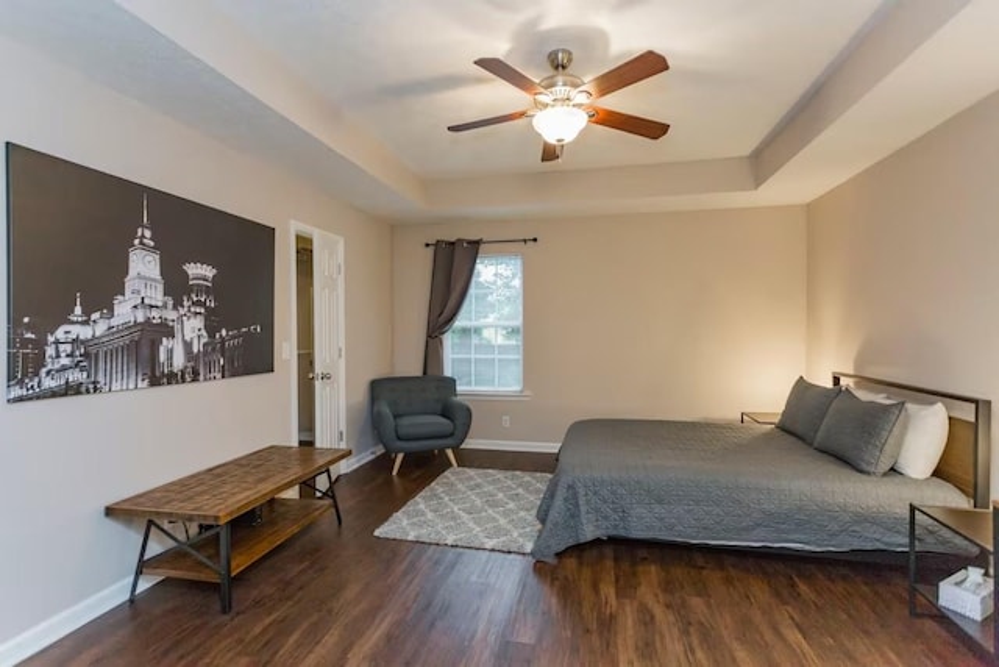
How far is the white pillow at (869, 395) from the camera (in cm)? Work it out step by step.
Edge pixels: (846, 389), (899, 400)
True span ≈ 33.7 cm
Span in the image = √((899 − 846)² + (400 − 389)²) = 54 px
Focal length ≈ 530 px
Depth = focal length × true span / span in the image = 530 × 33.7 / 54 = 330.8 cm
